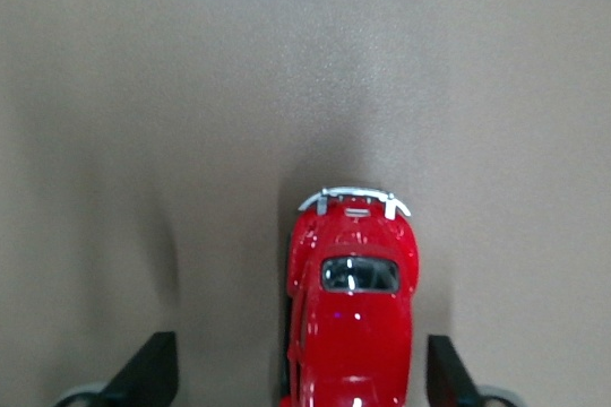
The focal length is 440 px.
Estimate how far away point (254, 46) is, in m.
0.154
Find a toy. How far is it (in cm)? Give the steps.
Pixel: (353, 251)
Endpoints: (288, 320), (410, 327)
Apparent size = sqrt((410 - 288)^2 + (327 - 320)^2) = 122 px
True size: about 4.0 cm
Distance = focal length * true size / apparent size = 440 * 4.0 / 122 = 14.4 cm
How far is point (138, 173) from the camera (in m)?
0.155
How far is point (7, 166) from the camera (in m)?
0.150
